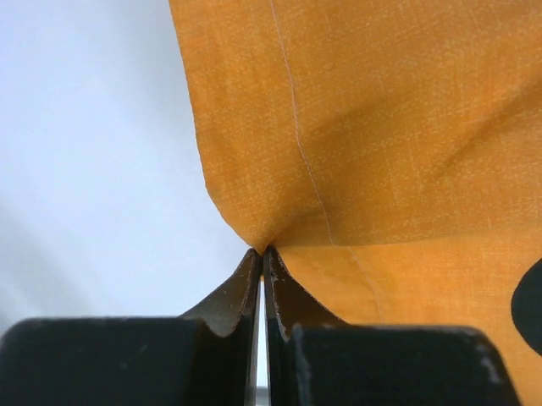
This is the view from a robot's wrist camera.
how far is pixel <403, 207> from pixel <175, 139> in real life
Report lengths in millimeters.
About 136 mm.
How far off is pixel <405, 243> from pixel <375, 234> in millimeters?
About 16 mm.
Assess if pixel <163, 171> is at a larger distance from the camera than pixel <403, 207>. True or false?
True.
Need depth of pixel <175, 139> from the camera. Report lengths in millimeters.
About 203 mm.
Which is at less depth: pixel <405, 243> or pixel <500, 139>?
Pixel <500, 139>.
Has pixel <375, 234> got more than 100 mm of space between it and the camera? True or false?
True.
